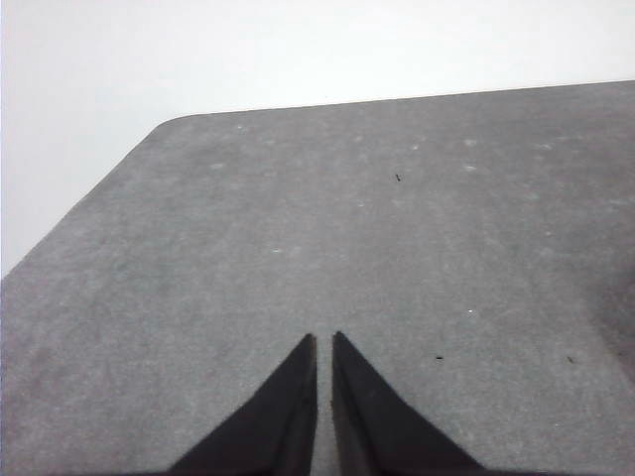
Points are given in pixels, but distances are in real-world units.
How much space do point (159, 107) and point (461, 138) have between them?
1.546 ft

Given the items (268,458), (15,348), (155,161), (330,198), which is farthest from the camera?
(155,161)

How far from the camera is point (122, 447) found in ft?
0.782

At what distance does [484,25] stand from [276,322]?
566 mm

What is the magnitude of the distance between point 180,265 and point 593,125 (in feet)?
1.646

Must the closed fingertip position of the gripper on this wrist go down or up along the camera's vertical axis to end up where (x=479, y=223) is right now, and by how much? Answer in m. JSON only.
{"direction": "up", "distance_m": 0.042}

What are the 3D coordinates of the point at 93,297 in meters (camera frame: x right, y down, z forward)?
(-0.179, 0.045, 0.351)

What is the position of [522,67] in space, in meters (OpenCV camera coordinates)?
(0.298, -0.258, 0.683)

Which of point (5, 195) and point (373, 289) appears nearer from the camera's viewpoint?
point (373, 289)

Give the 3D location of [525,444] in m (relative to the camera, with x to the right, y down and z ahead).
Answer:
(0.097, 0.100, 0.218)

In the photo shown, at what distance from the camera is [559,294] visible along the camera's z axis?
0.998 feet

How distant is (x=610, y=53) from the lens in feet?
2.201

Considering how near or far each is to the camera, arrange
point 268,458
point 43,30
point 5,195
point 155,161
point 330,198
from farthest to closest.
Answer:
point 5,195
point 43,30
point 155,161
point 330,198
point 268,458

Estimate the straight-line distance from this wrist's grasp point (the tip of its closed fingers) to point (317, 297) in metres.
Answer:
0.204

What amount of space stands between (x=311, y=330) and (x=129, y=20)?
1.915 feet

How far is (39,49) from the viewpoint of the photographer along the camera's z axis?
67.0cm

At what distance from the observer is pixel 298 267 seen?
358 millimetres

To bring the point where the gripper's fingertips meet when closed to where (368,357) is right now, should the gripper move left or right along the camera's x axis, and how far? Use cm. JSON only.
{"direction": "right", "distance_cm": 2.5}

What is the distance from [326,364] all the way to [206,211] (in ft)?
0.786

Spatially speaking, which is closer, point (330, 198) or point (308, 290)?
point (308, 290)

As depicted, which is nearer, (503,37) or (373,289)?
(373,289)

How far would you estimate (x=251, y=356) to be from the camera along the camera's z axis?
0.930 ft

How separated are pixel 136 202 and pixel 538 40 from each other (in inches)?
23.57

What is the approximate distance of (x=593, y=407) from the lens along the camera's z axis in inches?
9.13

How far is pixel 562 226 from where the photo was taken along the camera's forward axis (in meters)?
0.372

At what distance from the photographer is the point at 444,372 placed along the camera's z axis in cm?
25.9

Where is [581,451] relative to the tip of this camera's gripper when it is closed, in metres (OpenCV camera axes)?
(0.120, 0.071, 0.090)
